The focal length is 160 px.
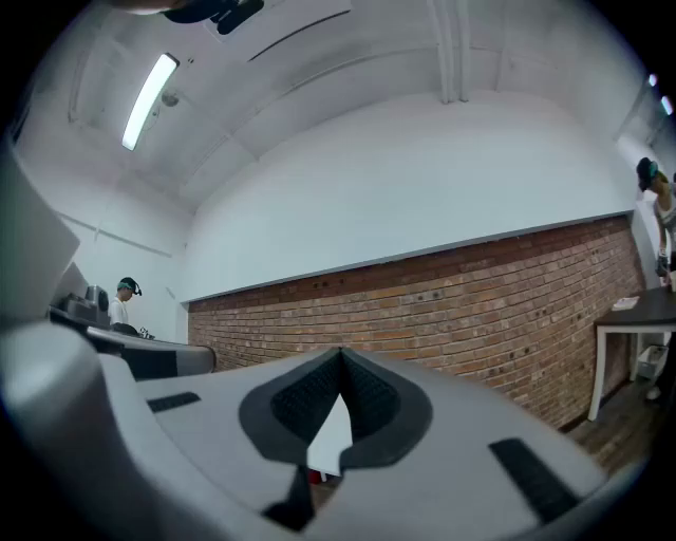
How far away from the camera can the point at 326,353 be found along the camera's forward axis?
0.097 metres

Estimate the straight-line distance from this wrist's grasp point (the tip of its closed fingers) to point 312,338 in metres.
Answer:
1.003

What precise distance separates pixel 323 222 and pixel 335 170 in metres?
0.472

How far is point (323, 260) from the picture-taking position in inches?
37.31

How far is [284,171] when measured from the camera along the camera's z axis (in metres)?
1.390

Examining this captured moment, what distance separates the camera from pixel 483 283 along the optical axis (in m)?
0.700

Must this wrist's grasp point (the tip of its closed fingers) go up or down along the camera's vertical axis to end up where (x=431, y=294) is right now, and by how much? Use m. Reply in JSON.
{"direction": "down", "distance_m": 0.081}

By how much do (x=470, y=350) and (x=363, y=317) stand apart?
623 millimetres

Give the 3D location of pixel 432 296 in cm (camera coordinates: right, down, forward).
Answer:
(51.3, 14.6, 79.9)

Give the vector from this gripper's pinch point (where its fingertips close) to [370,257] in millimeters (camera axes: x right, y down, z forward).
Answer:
(173, -120, 735)

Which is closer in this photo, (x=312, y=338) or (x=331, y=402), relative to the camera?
(x=331, y=402)

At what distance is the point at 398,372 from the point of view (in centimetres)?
7.1

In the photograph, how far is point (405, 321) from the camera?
822 mm

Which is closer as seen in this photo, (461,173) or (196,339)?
(461,173)

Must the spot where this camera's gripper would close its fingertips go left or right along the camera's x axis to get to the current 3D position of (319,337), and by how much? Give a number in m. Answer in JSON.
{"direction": "left", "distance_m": 0.121}

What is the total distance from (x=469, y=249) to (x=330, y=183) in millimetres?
1029

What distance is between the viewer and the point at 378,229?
0.861 metres

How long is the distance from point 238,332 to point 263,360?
0.420 meters

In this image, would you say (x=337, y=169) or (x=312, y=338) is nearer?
(x=312, y=338)

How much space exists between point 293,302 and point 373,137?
1.463m

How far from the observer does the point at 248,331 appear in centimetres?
125.5

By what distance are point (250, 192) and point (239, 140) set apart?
0.854 metres

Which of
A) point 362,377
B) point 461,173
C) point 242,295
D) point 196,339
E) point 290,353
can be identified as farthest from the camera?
point 196,339

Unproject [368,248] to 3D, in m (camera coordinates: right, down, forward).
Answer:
(0.158, -0.115, 0.858)

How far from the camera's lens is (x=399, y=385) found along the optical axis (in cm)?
6.0

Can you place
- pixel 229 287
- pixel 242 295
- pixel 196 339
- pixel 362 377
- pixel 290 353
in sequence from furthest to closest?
pixel 196 339, pixel 242 295, pixel 229 287, pixel 290 353, pixel 362 377

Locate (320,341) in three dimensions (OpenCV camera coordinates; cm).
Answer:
(-12.0, 46.7, 98.0)
